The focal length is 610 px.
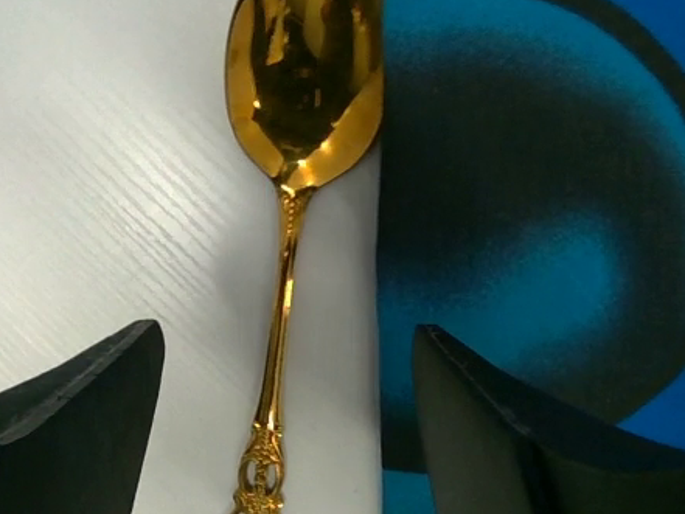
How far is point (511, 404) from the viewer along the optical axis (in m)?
0.09

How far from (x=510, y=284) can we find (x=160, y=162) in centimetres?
10.6

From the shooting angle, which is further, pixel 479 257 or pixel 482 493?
pixel 479 257

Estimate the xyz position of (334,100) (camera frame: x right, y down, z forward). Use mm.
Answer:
(-2, -39, 150)

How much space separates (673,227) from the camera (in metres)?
0.17

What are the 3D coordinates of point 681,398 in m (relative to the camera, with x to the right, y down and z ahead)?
(0.101, 0.042, 0.184)

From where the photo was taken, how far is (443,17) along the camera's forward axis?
0.519 ft

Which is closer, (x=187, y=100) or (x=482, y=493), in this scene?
(x=482, y=493)

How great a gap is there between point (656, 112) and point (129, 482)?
6.20 inches

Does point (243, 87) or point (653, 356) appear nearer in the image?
point (243, 87)

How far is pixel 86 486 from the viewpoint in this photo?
3.80 inches

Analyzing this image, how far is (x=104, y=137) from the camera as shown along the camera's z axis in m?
0.17

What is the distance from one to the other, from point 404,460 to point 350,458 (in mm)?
17

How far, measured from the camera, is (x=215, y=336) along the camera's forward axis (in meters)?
0.18

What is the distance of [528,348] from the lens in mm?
181

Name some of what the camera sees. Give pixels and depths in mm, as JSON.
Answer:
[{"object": "gold spoon", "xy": [292, 117], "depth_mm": 152}]

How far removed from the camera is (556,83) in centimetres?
16.2

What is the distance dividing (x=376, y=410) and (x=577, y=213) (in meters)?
0.08
